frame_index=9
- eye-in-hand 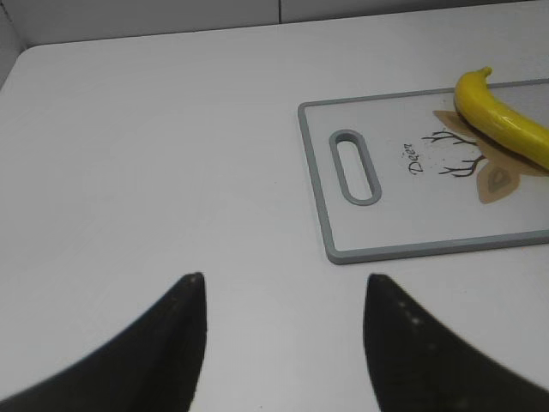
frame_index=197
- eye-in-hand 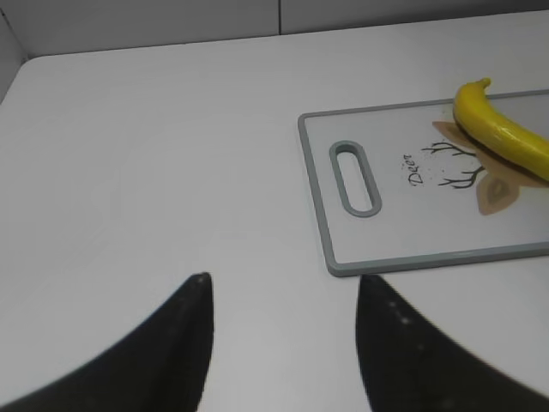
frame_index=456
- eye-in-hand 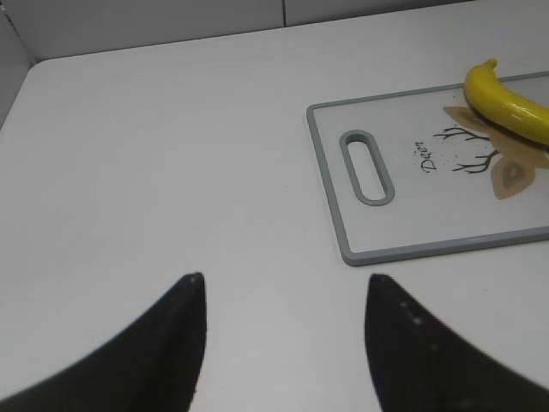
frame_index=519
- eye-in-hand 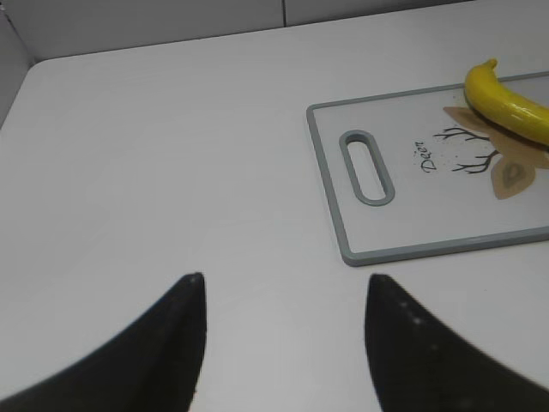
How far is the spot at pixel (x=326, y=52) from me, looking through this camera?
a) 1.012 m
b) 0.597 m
b
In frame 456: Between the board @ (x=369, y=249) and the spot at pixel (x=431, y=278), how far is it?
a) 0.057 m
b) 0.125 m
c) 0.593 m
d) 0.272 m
a
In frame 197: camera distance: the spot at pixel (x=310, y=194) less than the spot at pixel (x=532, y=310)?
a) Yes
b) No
b
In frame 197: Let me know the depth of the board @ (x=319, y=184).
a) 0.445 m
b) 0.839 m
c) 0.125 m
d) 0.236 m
a
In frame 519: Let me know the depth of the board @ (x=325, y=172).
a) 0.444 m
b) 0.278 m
a
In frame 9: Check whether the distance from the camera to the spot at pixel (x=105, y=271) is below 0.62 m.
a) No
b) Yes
b
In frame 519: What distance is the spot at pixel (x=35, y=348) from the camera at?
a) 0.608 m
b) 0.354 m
b
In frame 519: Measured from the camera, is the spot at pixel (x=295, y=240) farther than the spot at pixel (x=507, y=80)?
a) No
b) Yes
a
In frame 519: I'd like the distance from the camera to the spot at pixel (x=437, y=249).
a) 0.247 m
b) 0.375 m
b
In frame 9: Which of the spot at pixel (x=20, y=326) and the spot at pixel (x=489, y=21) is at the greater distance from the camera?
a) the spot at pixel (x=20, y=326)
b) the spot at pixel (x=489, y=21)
b
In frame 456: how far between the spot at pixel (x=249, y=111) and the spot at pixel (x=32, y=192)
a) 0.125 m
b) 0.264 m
b
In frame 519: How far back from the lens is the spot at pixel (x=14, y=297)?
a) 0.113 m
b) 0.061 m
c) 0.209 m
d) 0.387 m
d
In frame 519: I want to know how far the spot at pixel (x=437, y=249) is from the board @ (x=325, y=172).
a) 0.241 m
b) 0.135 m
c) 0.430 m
b
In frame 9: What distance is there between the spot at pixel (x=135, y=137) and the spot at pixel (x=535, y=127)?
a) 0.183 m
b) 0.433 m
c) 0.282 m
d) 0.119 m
b
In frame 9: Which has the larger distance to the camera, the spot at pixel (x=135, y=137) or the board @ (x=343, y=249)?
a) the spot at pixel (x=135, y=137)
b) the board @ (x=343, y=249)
a
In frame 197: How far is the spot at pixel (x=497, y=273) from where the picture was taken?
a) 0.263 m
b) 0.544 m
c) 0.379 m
c
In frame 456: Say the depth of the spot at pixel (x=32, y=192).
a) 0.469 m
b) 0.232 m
a
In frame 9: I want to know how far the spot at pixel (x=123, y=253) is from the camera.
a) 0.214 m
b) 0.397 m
b
